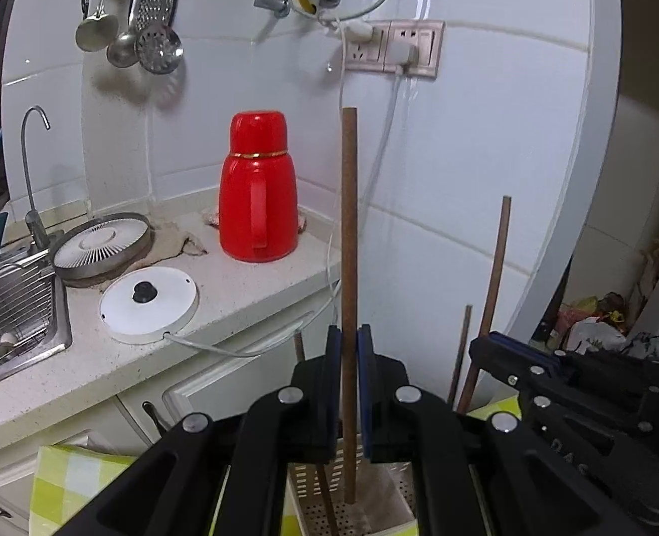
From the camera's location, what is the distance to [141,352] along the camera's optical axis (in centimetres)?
31.2

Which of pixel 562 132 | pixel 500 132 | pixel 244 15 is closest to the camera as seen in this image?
pixel 562 132

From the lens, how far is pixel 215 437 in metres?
0.069

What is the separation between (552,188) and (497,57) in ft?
0.580

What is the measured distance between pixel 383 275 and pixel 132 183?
59.1cm

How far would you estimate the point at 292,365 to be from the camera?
0.606m

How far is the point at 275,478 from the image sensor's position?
5.4 centimetres

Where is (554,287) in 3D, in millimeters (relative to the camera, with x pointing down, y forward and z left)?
(41, 479, -431)

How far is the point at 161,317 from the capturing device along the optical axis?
343 millimetres

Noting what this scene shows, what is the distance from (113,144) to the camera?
1.699 ft

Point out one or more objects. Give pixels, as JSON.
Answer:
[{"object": "white holder", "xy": [391, 526]}]

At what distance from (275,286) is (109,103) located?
0.540m

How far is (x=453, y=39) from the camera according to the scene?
29.9 cm

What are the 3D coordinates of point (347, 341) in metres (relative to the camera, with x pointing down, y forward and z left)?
(0.029, 0.121, -0.007)

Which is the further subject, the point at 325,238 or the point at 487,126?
the point at 325,238

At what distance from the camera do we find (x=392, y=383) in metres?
0.087

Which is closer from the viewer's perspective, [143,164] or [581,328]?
[143,164]

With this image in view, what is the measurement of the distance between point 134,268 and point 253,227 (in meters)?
0.218
